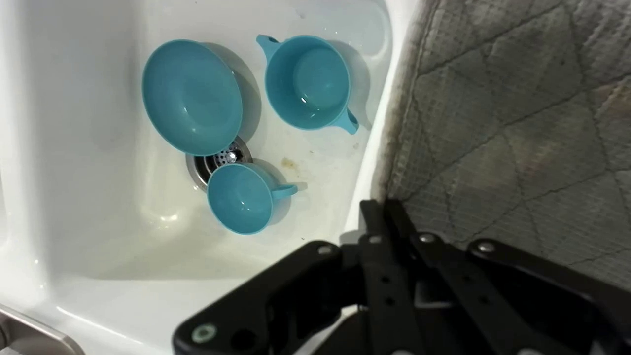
### Suppose the camera sits at the origin with axes x right, y down, z forward. Where, in mm, is the cup?
(-111, 25, 507)

